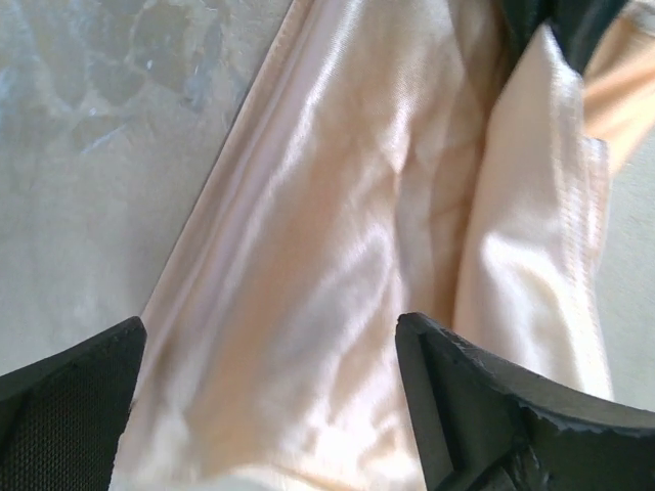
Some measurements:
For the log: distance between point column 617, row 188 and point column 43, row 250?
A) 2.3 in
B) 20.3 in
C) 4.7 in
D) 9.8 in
D
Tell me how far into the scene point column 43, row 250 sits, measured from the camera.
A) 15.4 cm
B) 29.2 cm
A
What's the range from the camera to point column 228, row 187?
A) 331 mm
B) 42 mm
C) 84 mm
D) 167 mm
D
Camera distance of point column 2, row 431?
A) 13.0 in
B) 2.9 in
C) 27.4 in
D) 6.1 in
B
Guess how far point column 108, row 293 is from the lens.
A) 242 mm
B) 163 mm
B
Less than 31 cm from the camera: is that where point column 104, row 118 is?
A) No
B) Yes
B
